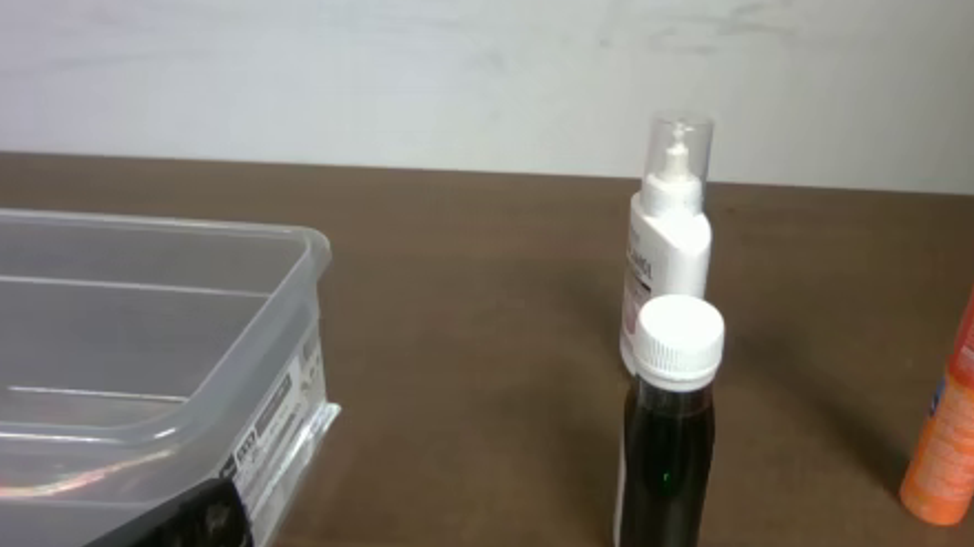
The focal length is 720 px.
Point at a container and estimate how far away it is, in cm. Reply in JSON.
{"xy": [109, 366], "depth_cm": 34.3}
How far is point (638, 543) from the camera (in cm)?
27.1
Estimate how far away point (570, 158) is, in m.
0.633
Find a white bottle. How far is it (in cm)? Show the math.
Location: (671, 233)
Opposite edges: (630, 240), (709, 247)
Span in pixels = sqrt((709 - 630)^2 + (247 - 240)^2) = 79 px
Actual span: about 3.9 cm
Depth = focal length * actual span / span in pixels = 720 * 3.9 / 79 = 35.5 cm
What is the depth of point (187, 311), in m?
0.327
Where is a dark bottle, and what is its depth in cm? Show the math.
Location: (667, 457)
Opposite edges: (622, 435), (710, 443)
Span in pixels = sqrt((710 - 622)^2 + (443 - 435)^2) = 88 px
Actual span: about 3.1 cm
Depth = focal length * actual span / span in pixels = 720 * 3.1 / 88 = 25.4 cm
